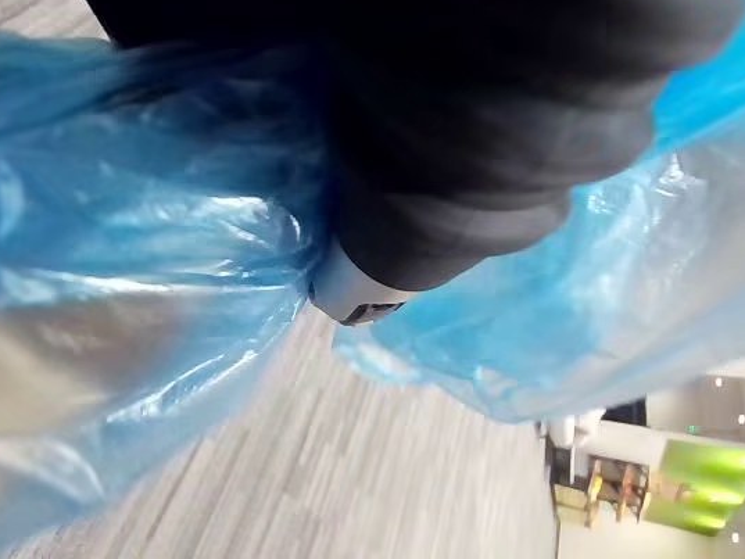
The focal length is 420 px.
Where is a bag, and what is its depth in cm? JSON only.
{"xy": [110, 226], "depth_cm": 8.5}
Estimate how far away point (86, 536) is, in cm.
62.5
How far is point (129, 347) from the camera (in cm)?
9.5
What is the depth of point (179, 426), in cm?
10.7
